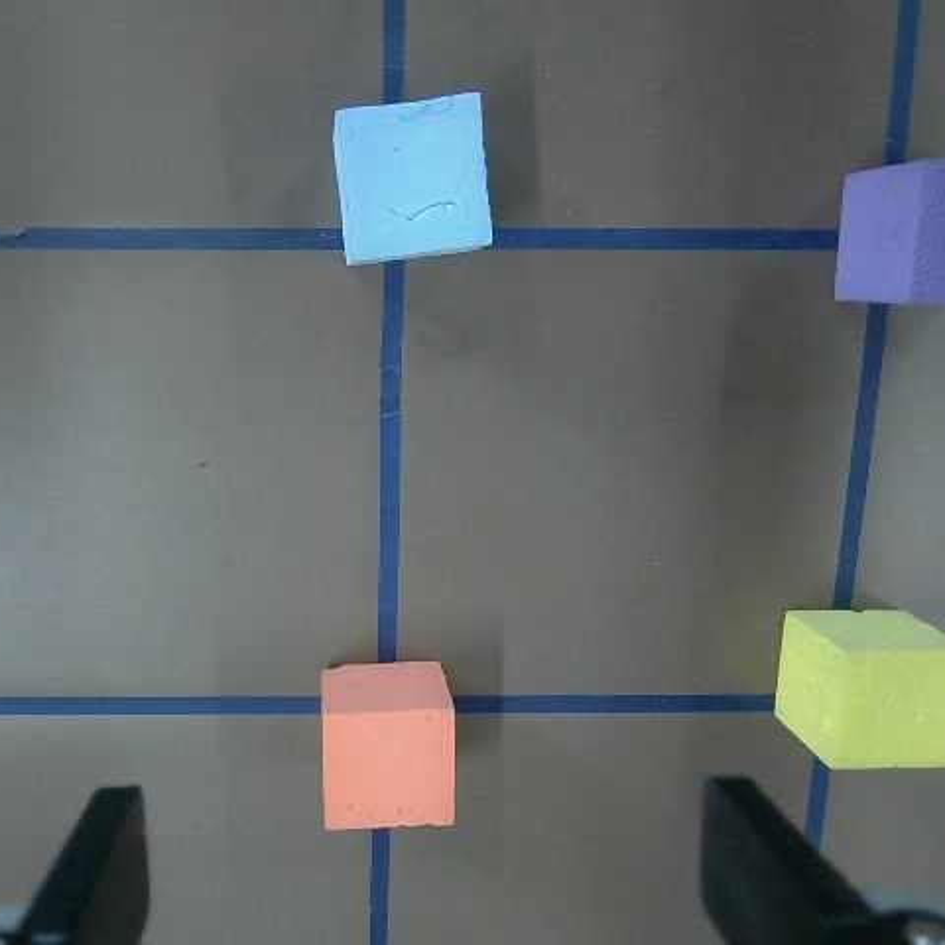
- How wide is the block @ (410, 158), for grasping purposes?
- approximately 5.8 centimeters
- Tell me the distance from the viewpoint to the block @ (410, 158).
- approximately 36.6 centimeters
